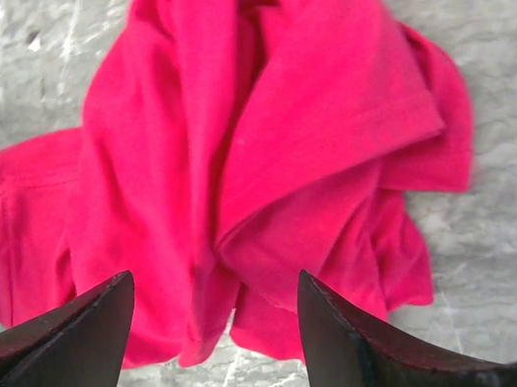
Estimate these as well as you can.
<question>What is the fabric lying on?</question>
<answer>A mottled grey surface</answer>
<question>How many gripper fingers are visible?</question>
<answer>Two gripper fingers are visible.</answer>
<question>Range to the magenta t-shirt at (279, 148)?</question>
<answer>6.1 inches</answer>
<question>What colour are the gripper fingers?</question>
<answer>The gripper fingers are black.</answer>
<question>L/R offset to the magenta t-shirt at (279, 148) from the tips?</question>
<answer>Right 1.0 inches</answer>
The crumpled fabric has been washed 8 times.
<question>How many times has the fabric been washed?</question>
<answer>The fabric has been washed 8 times.</answer>
